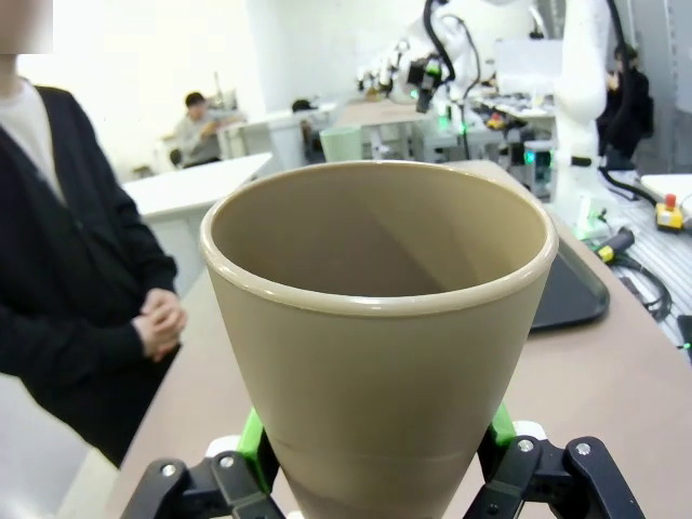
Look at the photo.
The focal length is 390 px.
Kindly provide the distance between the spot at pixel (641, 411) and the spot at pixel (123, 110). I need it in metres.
The 3D distance between the spot at pixel (641, 411) and the spot at pixel (123, 110) comes to 4.72 metres.
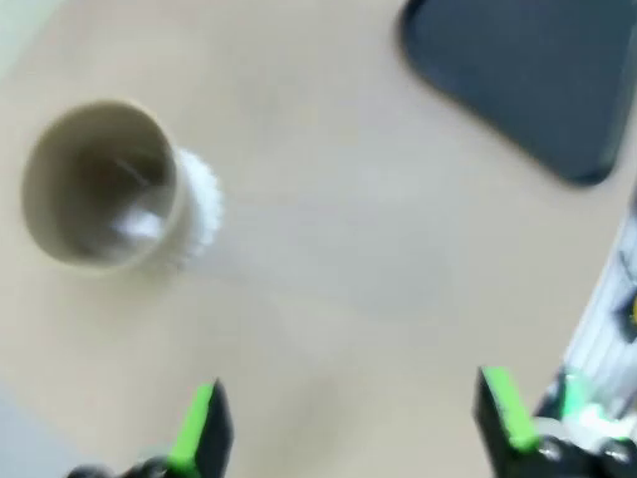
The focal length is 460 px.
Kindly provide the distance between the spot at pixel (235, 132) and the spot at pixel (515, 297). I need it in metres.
The 3D distance between the spot at pixel (235, 132) and the spot at pixel (515, 297) comes to 0.28 metres.
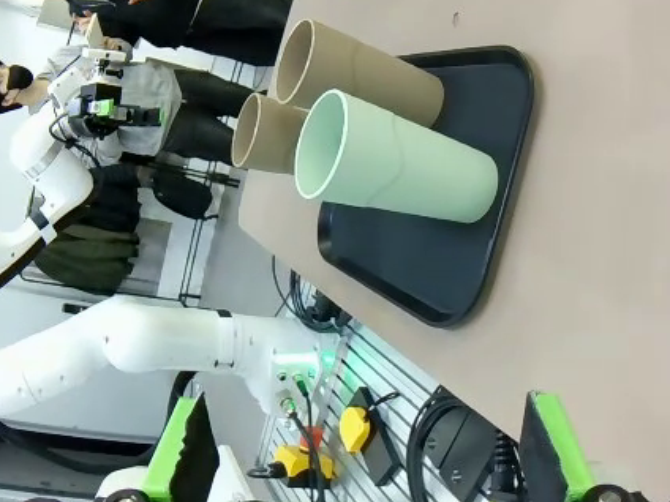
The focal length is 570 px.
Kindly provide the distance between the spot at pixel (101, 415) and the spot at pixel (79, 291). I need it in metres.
The 3D distance between the spot at pixel (101, 415) and the spot at pixel (79, 291) comes to 1.06 metres.
